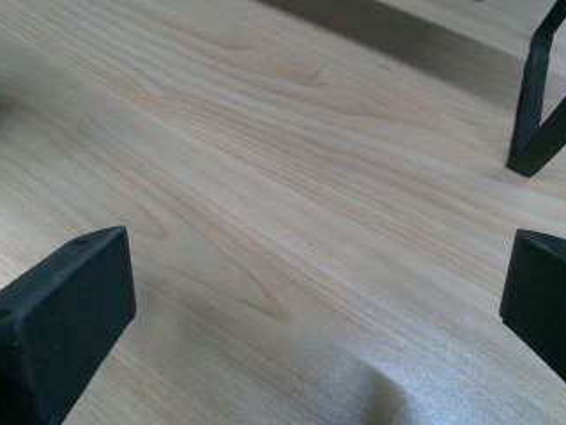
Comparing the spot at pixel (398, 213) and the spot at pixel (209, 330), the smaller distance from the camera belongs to the spot at pixel (209, 330).
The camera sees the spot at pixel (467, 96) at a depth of 30.7 centimeters.
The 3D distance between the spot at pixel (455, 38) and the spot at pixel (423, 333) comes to 31.9 centimeters.
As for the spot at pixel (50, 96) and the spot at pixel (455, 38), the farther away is the spot at pixel (455, 38).
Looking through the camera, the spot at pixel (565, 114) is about 21.0 centimeters away.
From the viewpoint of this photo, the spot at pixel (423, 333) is 17.7 centimeters away.
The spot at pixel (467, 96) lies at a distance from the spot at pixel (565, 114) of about 10.4 centimeters.
